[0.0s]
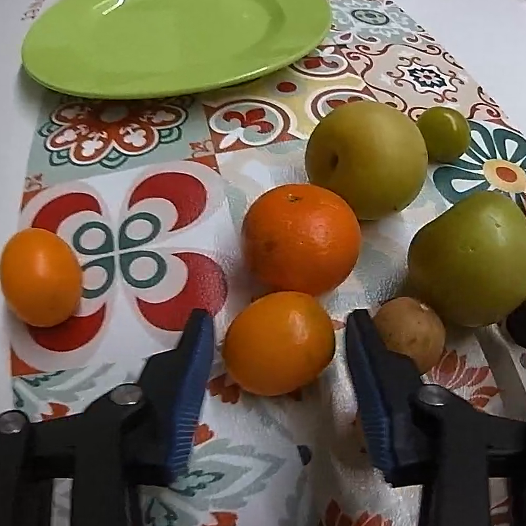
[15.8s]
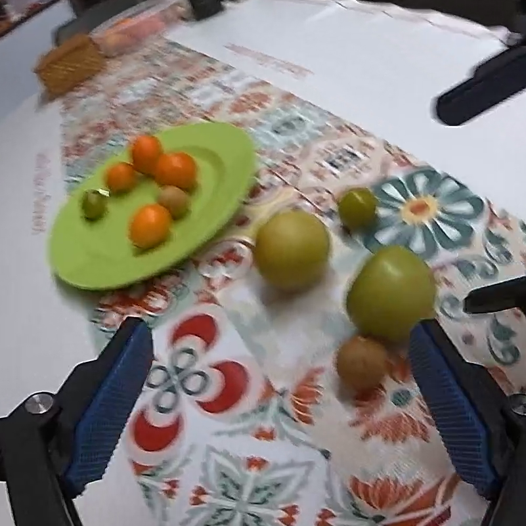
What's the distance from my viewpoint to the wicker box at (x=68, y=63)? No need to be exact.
81 centimeters

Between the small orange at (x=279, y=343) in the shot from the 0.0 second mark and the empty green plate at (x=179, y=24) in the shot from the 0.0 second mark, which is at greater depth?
the empty green plate

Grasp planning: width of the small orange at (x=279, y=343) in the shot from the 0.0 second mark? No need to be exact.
4 centimeters

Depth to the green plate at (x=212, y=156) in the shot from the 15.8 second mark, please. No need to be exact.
39 centimeters

